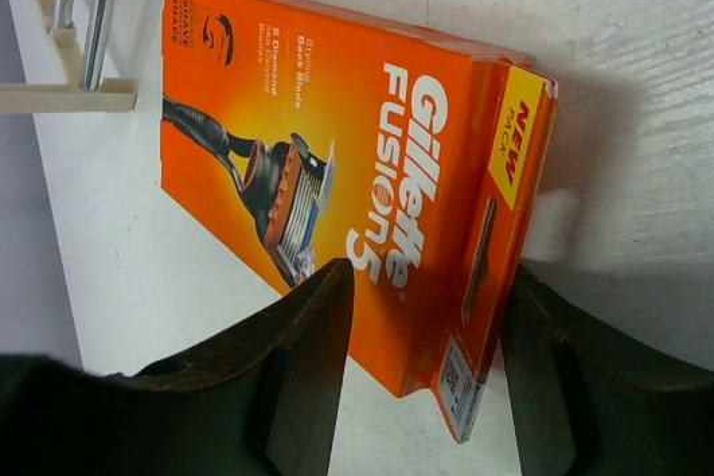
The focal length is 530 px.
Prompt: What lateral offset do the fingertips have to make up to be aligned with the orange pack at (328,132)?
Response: Something like 0.026 m left.

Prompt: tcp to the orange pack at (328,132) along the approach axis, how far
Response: 0.035 m ahead.

